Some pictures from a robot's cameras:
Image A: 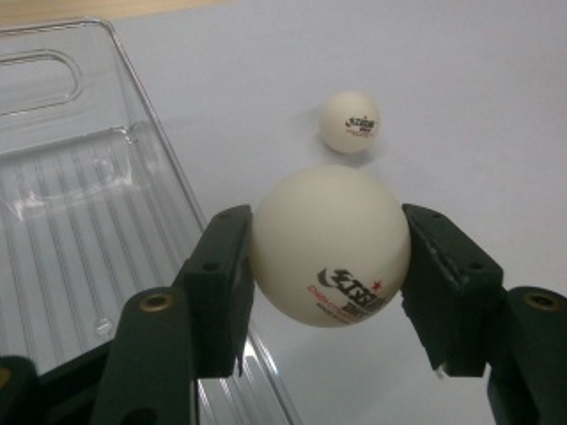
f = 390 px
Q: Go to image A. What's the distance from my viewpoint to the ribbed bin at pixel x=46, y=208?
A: 8.3 inches.
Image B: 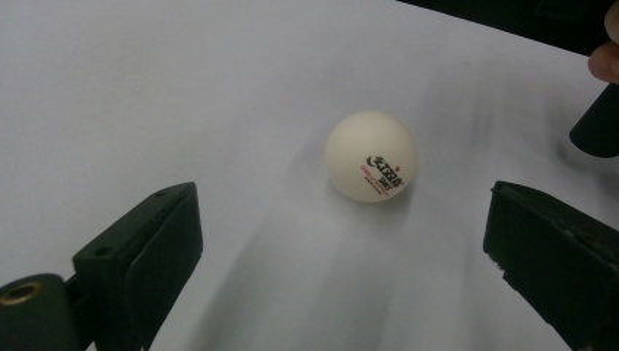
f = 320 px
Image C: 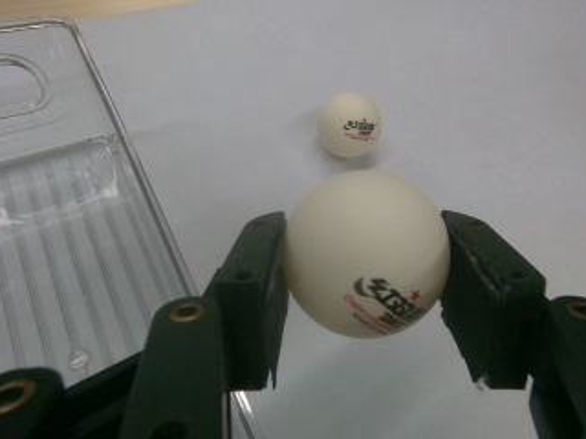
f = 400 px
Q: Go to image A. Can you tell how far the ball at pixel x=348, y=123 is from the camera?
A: 9.2 inches.
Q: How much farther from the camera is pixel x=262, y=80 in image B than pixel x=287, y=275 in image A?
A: 5.3 inches.
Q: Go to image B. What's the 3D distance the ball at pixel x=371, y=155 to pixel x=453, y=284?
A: 2.5 inches.
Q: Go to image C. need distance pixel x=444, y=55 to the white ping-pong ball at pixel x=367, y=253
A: 12.7 inches.
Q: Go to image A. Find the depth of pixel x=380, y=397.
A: 7.2 inches.
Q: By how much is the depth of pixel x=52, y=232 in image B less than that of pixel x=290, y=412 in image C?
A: 1.9 inches.
